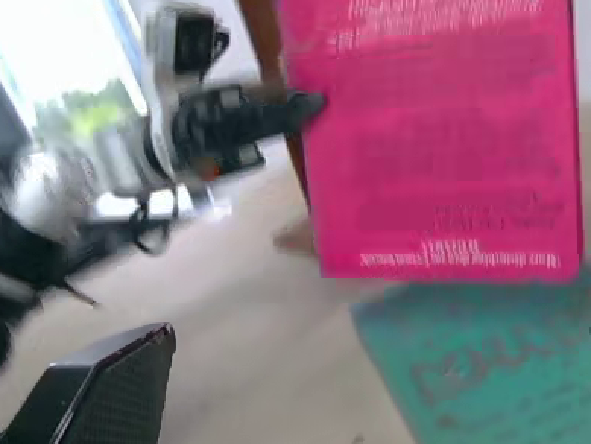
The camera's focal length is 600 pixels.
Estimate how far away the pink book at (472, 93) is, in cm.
36.9
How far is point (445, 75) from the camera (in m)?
0.359
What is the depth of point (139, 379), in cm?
8.7
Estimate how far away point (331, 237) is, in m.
0.426
